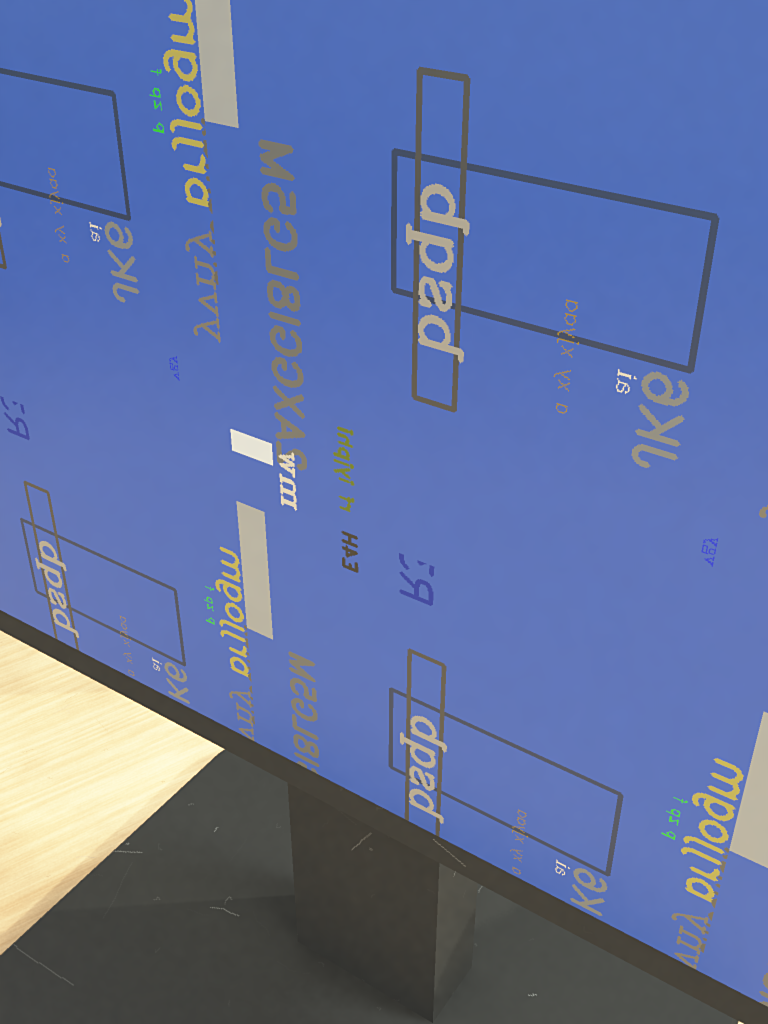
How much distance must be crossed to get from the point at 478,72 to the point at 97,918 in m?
0.33

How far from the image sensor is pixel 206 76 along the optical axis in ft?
0.78

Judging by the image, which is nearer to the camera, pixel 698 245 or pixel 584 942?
pixel 698 245

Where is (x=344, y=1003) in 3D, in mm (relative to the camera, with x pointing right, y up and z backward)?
(-13, -162, -387)

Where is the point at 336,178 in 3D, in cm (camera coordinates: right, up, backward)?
(-0.9, 6.6, -23.1)

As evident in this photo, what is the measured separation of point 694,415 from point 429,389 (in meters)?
0.06

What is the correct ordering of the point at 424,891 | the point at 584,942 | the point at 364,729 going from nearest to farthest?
the point at 364,729, the point at 424,891, the point at 584,942

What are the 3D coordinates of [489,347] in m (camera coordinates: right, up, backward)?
(0.021, 0.032, -0.229)

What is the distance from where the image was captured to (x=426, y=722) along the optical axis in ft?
0.97

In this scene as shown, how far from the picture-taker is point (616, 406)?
21.9 cm

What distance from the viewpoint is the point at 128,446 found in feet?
1.02

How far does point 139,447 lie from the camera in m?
0.31

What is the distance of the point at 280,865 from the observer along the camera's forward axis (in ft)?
1.42

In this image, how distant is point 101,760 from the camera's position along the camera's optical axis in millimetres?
491

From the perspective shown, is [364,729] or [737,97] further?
[364,729]

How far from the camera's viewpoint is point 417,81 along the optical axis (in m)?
0.21

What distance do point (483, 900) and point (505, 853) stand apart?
0.13 meters

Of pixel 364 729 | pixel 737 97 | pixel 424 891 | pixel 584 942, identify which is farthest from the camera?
pixel 584 942

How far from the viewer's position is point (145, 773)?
0.48 meters

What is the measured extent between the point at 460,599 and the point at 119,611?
12.9 cm

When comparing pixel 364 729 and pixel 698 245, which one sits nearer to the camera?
pixel 698 245

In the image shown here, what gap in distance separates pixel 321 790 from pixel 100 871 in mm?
138

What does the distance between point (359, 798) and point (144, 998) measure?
0.408 feet
